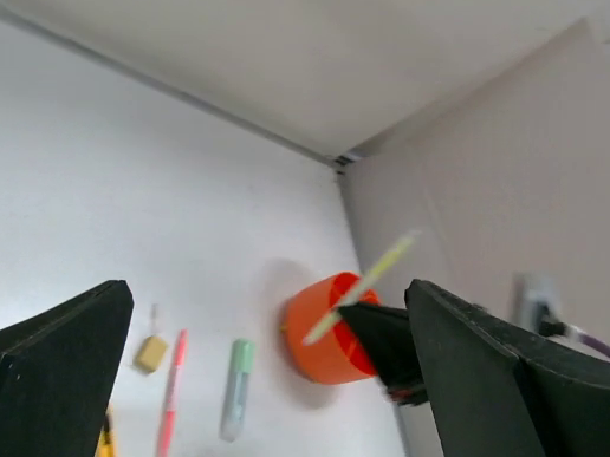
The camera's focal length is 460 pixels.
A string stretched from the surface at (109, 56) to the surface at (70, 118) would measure 13.5 centimeters.
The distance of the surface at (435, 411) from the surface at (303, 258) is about 63.8 centimeters.
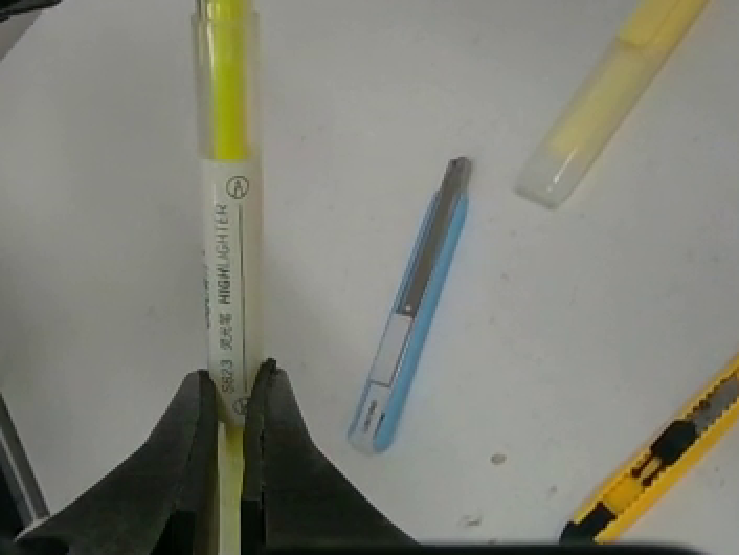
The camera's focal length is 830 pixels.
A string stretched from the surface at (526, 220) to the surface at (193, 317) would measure 18.6 centimeters.
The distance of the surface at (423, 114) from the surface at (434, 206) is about 5.7 centimeters.
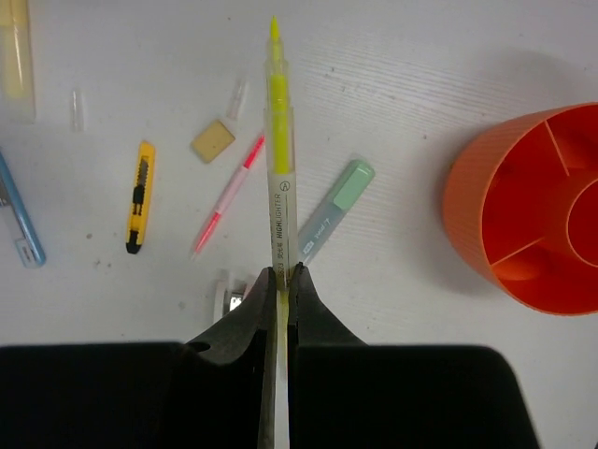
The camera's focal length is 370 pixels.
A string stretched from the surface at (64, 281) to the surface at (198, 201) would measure 15.6 centimeters.
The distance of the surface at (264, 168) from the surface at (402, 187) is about 12.8 centimeters.
